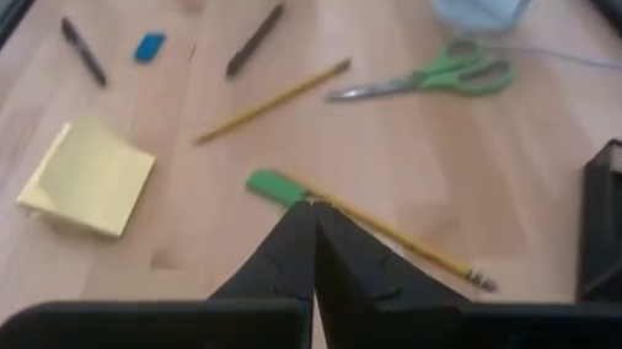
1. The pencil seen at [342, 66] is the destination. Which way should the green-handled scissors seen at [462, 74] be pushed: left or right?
left
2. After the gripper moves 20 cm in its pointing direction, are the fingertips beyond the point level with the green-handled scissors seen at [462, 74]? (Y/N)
N
